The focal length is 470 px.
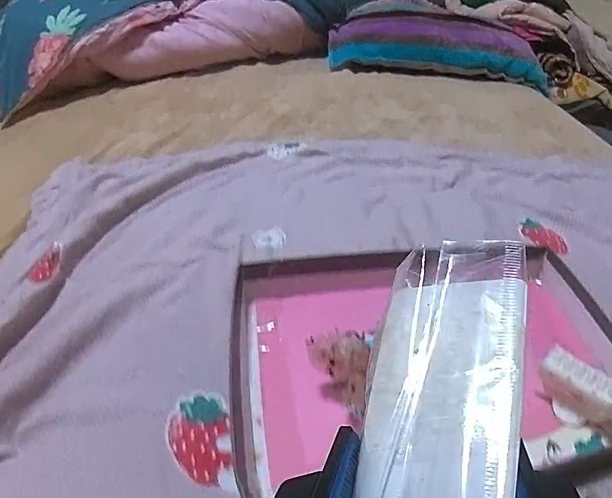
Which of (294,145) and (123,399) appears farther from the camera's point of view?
(294,145)

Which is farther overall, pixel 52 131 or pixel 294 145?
pixel 52 131

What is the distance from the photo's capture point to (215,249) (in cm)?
46.7

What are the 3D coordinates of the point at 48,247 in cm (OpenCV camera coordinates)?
(-28.7, -1.4, 46.2)

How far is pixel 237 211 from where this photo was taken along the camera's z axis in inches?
20.59

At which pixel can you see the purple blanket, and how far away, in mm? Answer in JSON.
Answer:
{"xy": [70, 392], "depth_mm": 324}

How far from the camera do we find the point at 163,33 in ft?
3.574

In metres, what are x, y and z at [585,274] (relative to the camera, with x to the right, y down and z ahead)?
(0.294, 0.020, 0.434)

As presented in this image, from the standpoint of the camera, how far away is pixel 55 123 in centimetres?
95.7

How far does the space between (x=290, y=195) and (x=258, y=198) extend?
38mm

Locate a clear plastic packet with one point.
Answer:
(443, 394)

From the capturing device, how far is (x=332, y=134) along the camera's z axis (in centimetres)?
75.7

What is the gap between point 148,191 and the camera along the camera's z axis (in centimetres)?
55.6

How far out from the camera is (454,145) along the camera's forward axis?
73.6 centimetres

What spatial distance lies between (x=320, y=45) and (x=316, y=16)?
0.090 metres

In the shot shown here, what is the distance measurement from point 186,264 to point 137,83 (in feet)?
2.968

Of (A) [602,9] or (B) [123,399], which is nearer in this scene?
(B) [123,399]

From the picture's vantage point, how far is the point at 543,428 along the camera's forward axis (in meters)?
0.288

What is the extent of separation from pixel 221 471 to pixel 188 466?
0.89 inches
